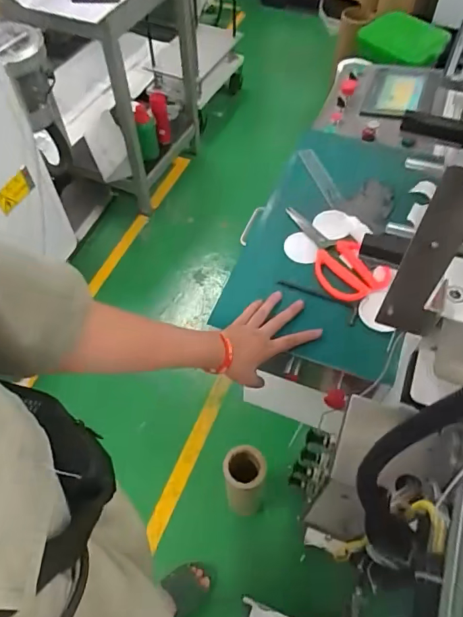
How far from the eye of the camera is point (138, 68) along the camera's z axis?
1.95 meters

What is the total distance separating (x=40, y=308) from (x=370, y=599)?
44.68 inches

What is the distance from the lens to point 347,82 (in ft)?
3.32

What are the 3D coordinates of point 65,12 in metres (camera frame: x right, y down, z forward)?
(-0.466, -0.829, 1.263)

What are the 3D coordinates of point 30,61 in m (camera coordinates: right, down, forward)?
(-0.545, -0.669, 1.220)

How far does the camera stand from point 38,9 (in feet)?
4.36

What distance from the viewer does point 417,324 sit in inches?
19.24

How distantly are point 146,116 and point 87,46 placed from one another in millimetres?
423

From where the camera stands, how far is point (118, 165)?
72.06 inches

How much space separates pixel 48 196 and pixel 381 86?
964mm

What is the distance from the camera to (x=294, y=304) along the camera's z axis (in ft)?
2.24

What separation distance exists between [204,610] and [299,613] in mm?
250

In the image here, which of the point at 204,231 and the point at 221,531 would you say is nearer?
the point at 221,531

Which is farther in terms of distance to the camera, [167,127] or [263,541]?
[167,127]

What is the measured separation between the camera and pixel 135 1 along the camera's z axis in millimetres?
1279

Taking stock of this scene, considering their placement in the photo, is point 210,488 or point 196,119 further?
point 196,119

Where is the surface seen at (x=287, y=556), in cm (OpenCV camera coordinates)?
(15.1, 67.3, 122.4)

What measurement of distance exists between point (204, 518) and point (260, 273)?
0.92m

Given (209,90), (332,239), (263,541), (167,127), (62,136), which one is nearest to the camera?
(332,239)

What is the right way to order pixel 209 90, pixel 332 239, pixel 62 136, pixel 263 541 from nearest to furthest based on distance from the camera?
pixel 332 239, pixel 263 541, pixel 62 136, pixel 209 90

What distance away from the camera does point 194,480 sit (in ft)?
4.53

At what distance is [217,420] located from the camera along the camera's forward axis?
1.39m

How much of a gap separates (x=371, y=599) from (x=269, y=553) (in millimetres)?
282
